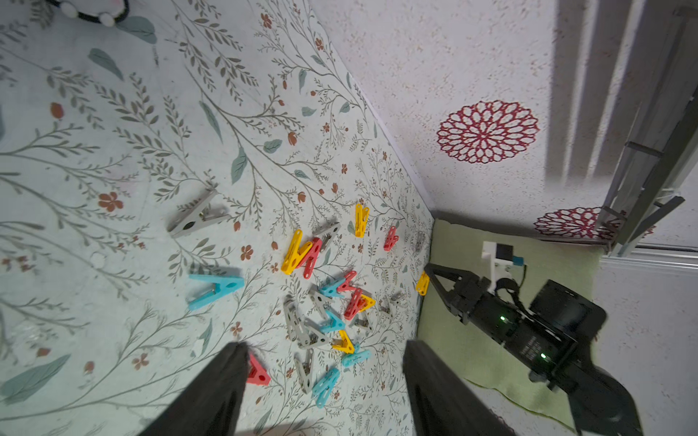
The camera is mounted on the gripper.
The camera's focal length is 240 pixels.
### Counting pixel rows from the top of the image, which of the teal clothespin @ (x=323, y=388) or the teal-blue clothespin @ (x=226, y=285) has the higher row index?
the teal clothespin

### If a depth map placed the teal clothespin @ (x=323, y=388) at the distance where the grey clothespin @ (x=192, y=221) really is, would the mapped distance for the teal clothespin @ (x=323, y=388) be too low or too high?
too low

### Reading this photo left to right like a line of text, which comes first, the teal clothespin @ (x=323, y=388) or the grey clothespin @ (x=192, y=221)?
the grey clothespin

### If the camera image were flipped horizontally, on which side of the grey clothespin @ (x=192, y=221) would the teal clothespin @ (x=323, y=388) appear, right or left?
left

### Rotate the picture 90 degrees anticlockwise: which edge, bottom or top, is the teal-blue clothespin @ (x=226, y=285) now closer to?
bottom

